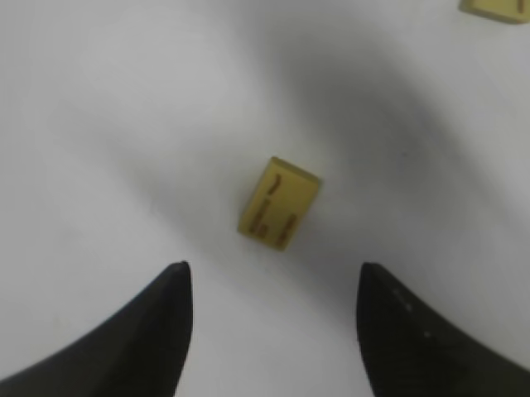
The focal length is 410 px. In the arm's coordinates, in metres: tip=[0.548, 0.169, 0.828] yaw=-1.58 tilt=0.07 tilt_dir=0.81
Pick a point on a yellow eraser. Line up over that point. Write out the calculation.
Yellow eraser: pixel (282, 198)
Spot straight below the gripper: (277, 223)
Offset right in the image ≈ 0.003 m
Offset up in the image ≈ 0.010 m
Image right, in the arm's axes = (cos(yaw), sin(yaw)) = (cos(-1.58), sin(-1.58)) = (-0.009, -1.000)
Image up, in the arm's axes = (-sin(yaw), cos(yaw)) = (1.000, -0.009)
Move = offset right · image right + offset up · image up = 0.003 · (-0.009, -1.000) + 0.010 · (1.000, -0.009) = (0.010, -0.003) m
Target = tip + move = (0.548, 0.169) + (0.010, -0.003) = (0.558, 0.166) m
Distance to move = √(0.010² + (-0.003)²) = 0.010 m
Lined up before moving (within 0.02 m)? 0.010 < 0.02, so yes
